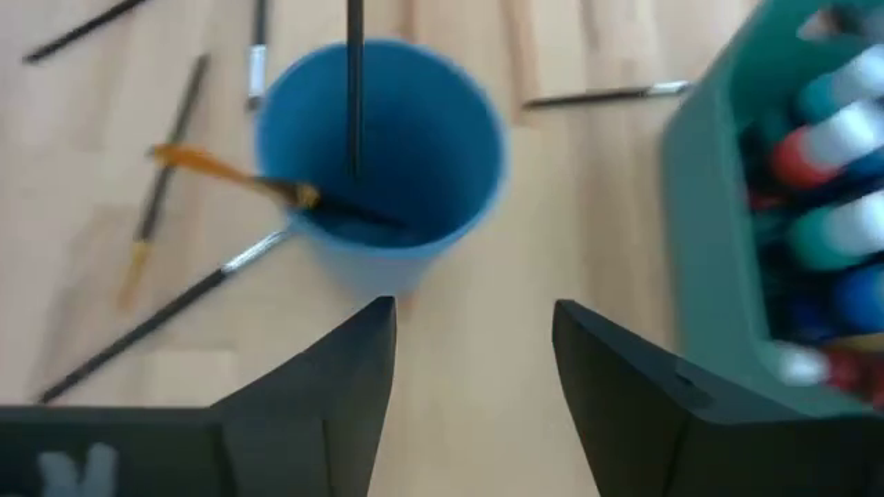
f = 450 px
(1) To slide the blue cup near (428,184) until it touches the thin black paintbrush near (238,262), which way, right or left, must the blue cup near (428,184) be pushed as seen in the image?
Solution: Left.
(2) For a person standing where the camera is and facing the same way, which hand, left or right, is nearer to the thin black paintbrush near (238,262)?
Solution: Left.
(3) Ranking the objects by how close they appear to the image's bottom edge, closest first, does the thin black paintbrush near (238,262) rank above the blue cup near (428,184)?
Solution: Yes.
